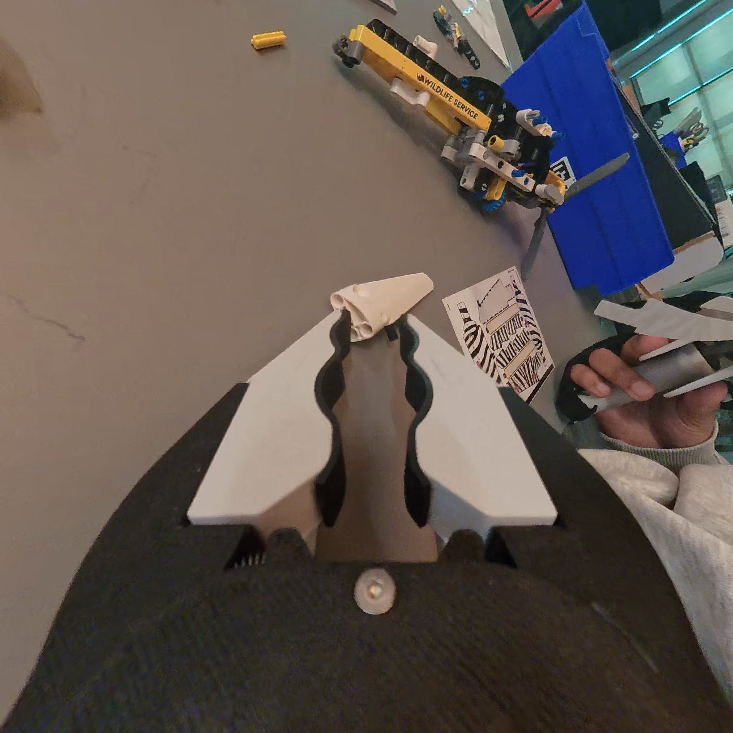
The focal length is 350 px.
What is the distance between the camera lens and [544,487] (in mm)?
69

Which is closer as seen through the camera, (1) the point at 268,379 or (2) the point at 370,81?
(1) the point at 268,379

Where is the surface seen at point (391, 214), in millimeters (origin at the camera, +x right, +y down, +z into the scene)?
(15, -91, 205)

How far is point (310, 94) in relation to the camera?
179mm

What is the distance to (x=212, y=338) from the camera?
12.0cm

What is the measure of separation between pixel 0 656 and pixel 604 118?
20.92 inches

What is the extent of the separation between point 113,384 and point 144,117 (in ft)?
0.304

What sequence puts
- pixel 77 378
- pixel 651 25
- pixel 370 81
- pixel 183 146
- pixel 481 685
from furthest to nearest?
pixel 651 25
pixel 370 81
pixel 183 146
pixel 77 378
pixel 481 685

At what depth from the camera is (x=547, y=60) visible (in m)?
0.360

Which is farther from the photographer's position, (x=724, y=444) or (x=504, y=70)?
(x=724, y=444)

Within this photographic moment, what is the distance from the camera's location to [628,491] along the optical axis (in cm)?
17.4

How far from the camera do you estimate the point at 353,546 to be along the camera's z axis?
0.140 metres

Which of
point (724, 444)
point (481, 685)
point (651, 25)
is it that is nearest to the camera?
point (481, 685)

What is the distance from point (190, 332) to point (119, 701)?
9.2 centimetres

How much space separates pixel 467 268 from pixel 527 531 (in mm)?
225

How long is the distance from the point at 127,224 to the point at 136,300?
0.025m

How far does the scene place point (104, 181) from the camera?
10.8 cm

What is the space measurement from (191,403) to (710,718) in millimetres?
122

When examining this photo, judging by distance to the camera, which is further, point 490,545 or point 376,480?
point 376,480

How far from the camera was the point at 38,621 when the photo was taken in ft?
0.270

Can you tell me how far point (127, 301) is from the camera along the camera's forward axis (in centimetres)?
10.6

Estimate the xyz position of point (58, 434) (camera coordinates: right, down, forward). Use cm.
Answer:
(-7.5, 1.7, 9.0)

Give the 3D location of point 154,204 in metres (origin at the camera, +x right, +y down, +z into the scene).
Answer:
(-0.069, -0.054, 0.116)
